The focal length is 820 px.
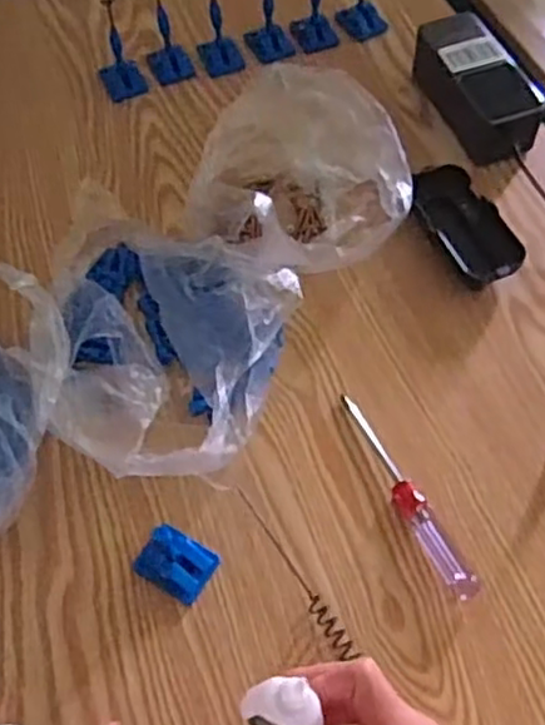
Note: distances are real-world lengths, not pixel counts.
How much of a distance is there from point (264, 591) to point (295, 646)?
0.036 meters

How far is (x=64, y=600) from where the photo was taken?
49.4cm

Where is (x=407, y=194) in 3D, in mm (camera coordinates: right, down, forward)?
(99, -123, 599)

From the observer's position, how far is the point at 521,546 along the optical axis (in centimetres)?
50.1

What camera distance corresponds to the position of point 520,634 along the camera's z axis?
18.62 inches

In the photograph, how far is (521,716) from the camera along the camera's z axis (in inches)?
17.72

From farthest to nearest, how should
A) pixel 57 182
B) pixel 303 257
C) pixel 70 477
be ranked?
1. pixel 57 182
2. pixel 303 257
3. pixel 70 477

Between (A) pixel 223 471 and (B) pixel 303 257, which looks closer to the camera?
(A) pixel 223 471

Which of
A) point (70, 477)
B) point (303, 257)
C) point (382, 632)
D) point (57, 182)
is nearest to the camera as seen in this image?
point (382, 632)

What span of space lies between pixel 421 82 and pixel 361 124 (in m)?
0.146

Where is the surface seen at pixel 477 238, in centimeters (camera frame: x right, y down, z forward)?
(15.3, -9.2, 61.1)

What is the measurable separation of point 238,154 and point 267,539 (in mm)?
318

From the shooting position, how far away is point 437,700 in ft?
1.495

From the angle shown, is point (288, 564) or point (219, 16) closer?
point (288, 564)

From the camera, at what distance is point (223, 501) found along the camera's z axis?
1.701 ft

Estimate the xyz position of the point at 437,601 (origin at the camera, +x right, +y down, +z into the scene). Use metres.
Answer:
(0.098, 0.142, 0.484)

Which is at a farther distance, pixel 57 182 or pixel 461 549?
pixel 57 182

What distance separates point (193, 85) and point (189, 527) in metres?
0.426

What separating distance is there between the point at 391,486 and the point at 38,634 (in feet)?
0.765

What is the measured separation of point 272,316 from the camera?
1.812 ft

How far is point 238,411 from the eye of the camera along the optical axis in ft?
1.709

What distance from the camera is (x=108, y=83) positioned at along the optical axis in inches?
28.98

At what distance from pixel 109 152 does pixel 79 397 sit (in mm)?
282
